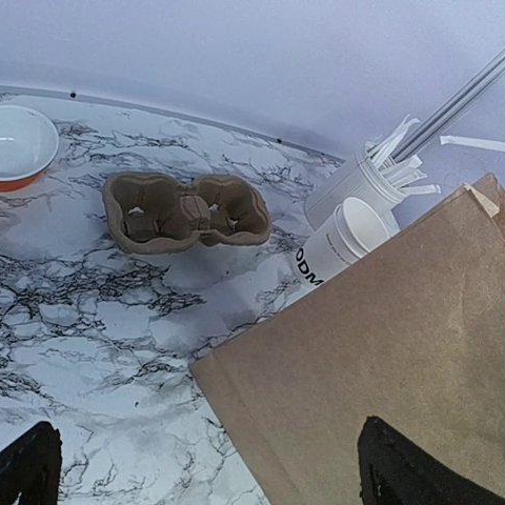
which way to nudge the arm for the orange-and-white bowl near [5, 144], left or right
left
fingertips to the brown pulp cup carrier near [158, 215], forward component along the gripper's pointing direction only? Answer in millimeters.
343 mm
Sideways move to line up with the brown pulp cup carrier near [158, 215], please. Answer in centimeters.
left 5.9 cm
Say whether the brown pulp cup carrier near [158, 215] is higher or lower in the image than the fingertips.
higher
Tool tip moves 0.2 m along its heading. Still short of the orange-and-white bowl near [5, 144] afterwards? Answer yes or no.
yes
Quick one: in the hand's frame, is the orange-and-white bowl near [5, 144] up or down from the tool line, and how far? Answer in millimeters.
up 61 mm
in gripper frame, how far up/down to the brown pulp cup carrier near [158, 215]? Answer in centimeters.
down 4.0 cm
